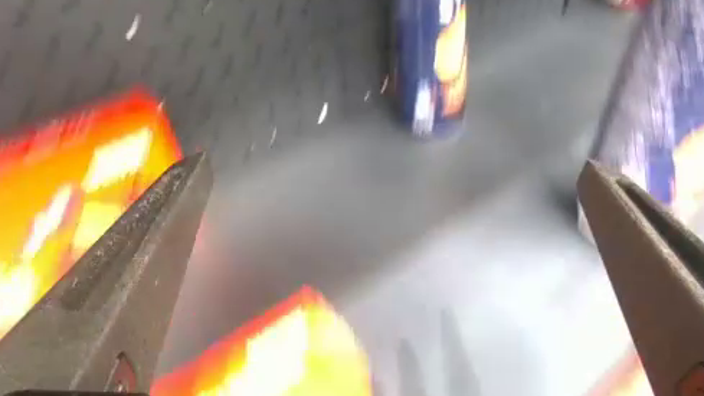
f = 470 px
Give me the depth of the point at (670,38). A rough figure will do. 23 centimeters
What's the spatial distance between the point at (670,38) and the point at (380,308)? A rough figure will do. 21 centimeters
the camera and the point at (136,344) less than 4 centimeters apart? No
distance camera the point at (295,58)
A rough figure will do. 37 centimeters
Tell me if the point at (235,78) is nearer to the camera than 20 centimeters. No
